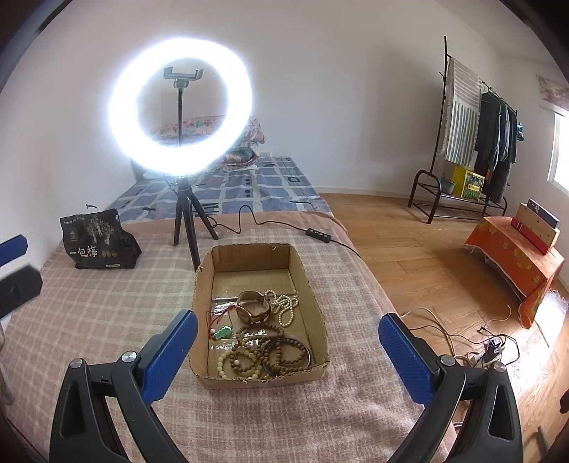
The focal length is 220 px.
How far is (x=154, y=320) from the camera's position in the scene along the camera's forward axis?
0.322 m

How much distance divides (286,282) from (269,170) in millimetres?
976

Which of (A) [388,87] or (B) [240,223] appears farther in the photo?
(A) [388,87]

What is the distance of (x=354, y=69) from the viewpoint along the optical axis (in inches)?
48.94

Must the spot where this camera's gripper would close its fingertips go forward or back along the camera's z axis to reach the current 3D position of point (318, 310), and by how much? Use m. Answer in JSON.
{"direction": "forward", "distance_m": 0.169}

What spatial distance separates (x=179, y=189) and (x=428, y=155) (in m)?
2.230

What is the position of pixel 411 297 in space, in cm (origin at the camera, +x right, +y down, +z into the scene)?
(55.8, 22.2, 84.8)

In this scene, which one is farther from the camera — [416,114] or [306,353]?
[416,114]

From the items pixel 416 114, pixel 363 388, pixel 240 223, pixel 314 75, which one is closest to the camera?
pixel 363 388

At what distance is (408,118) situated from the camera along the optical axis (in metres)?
1.489

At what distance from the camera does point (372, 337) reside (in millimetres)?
325

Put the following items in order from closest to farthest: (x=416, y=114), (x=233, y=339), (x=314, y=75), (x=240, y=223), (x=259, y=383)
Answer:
(x=259, y=383) → (x=233, y=339) → (x=240, y=223) → (x=314, y=75) → (x=416, y=114)

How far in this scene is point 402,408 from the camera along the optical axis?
215 mm

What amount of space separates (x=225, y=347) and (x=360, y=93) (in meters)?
1.881

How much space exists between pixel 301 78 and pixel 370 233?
124.7cm

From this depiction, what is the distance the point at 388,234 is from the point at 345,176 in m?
0.731

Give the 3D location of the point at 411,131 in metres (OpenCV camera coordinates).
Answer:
(1.151, -1.063, 1.564)

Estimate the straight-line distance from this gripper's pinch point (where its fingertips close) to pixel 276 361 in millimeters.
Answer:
196

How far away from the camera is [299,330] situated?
1.093ft

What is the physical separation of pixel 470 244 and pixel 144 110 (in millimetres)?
2371

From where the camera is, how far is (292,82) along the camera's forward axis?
50.90 inches

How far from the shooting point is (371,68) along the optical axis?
1229 millimetres

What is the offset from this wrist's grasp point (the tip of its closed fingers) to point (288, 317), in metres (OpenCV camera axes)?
(0.003, 0.079, 0.225)

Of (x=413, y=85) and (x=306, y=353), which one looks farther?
(x=413, y=85)

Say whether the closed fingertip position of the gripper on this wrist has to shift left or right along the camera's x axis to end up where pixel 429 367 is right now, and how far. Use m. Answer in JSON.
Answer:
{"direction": "right", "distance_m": 0.051}

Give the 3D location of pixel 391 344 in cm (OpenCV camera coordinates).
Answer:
(5.0, 4.6, 8.8)

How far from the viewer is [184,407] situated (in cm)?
20.9
